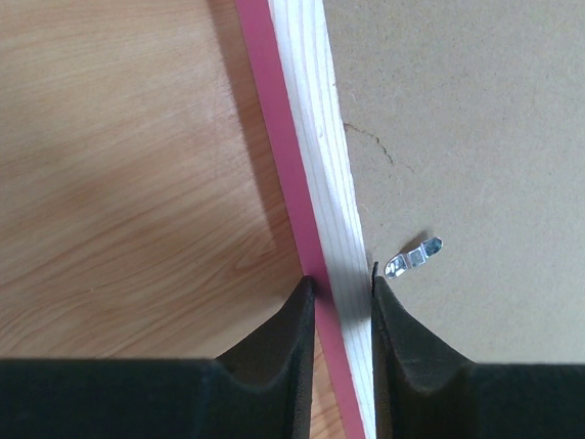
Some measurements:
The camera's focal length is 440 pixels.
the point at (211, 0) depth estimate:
11 centimeters.
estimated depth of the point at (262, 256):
14 centimeters.
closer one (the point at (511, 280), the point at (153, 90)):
The point at (153, 90).
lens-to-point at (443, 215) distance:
16 centimeters.
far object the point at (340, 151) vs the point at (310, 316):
The point at (340, 151).
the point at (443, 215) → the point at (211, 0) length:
10 centimeters.
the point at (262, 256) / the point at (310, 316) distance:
4 centimeters.
